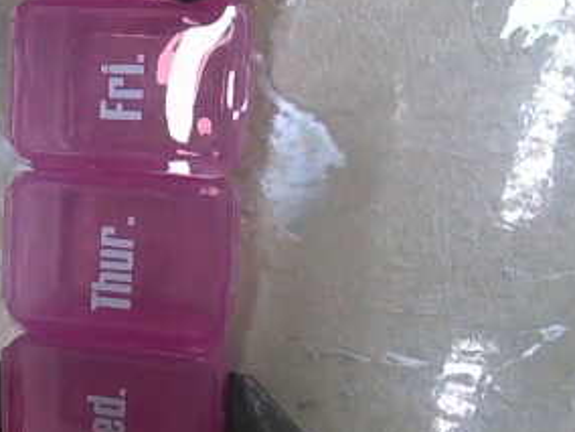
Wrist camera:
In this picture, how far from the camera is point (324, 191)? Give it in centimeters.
15 centimeters
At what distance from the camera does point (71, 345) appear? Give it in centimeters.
13 centimeters
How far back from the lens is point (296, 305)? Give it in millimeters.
151 millimeters
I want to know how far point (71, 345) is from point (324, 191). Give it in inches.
2 inches
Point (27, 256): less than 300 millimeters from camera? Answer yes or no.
Yes
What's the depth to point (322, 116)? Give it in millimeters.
147 millimeters
